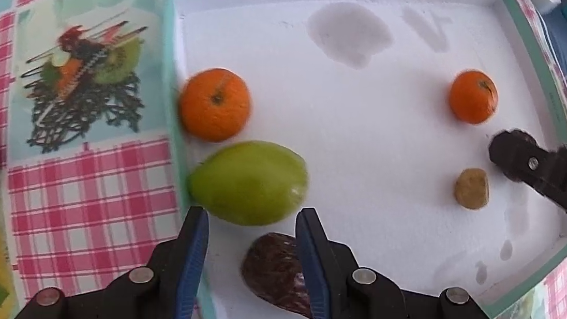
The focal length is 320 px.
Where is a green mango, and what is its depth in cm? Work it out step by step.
Pixel: (249, 182)
Opposite edges: (188, 183), (308, 183)
Apparent size = 308 - 188 = 120 px
Actual size ~ 5.3 cm
Depth = focal length * actual size / apparent size = 320 * 5.3 / 120 = 14.1 cm
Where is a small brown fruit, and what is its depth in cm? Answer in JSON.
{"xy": [471, 188], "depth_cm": 15.0}
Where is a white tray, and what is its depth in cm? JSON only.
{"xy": [373, 130], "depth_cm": 17.5}
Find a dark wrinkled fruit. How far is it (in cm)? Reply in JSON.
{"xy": [274, 277], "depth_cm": 12.5}
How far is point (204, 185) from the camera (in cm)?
13.4
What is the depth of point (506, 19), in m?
0.206
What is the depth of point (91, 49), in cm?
18.1
